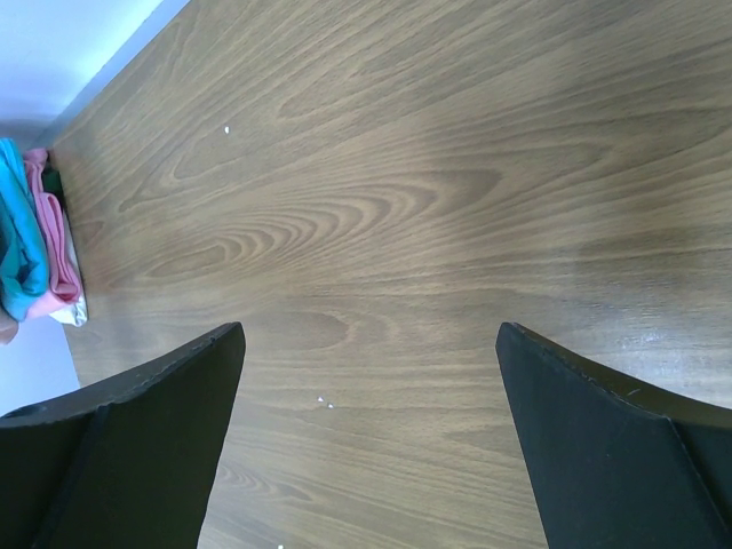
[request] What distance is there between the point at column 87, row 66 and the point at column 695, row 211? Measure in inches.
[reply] 23.1 inches.
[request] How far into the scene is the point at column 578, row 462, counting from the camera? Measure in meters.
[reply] 0.094 meters.
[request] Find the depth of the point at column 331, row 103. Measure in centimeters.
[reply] 26.6 centimeters.
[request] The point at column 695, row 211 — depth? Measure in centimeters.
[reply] 15.7 centimeters.
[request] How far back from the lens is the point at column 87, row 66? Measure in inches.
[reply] 19.4 inches.
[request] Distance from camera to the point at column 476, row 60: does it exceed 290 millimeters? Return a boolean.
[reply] False
